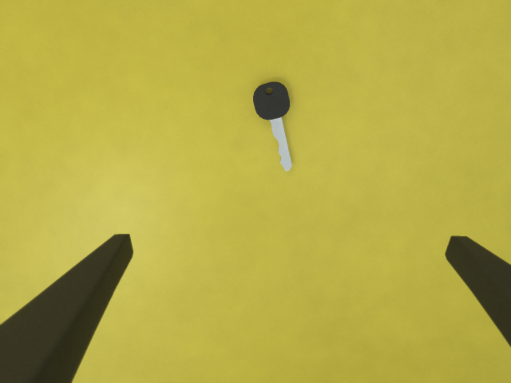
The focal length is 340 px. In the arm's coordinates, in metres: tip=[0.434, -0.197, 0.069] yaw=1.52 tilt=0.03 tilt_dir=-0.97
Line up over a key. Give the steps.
Key: at (275, 113)
Going straight down, the gripper lands at: (279, 130)
Error right in the image ~ -0.003 m
Error up in the image ~ 0.010 m
Image right, in the arm's axes = (cos(yaw), sin(yaw)) = (cos(1.52), sin(1.52)) = (0.051, 0.999)
Image up, in the arm's axes = (-sin(yaw), cos(yaw)) = (-0.999, 0.051)
Move = error right * image right + error up * image up = -0.003 * (0.051, 0.999) + 0.010 * (-0.999, 0.051) = (-0.010, -0.002) m
Goal = tip + move = (0.434, -0.197) + (-0.010, -0.002) = (0.424, -0.199) m
Distance to move = sqrt((-0.010)**2 + (-0.002)**2) = 0.010 m
Lined up to begin with (within 0.02 m)? 0.010 < 0.02, so yes
